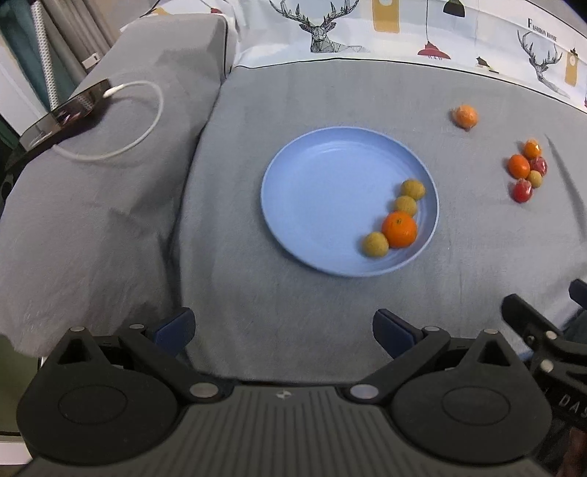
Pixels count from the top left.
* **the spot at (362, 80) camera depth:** 0.40 m
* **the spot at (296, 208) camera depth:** 0.30 m
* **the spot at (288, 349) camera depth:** 0.25 m
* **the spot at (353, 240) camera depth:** 0.28 m
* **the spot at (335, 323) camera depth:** 0.25 m
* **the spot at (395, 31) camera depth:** 0.43 m
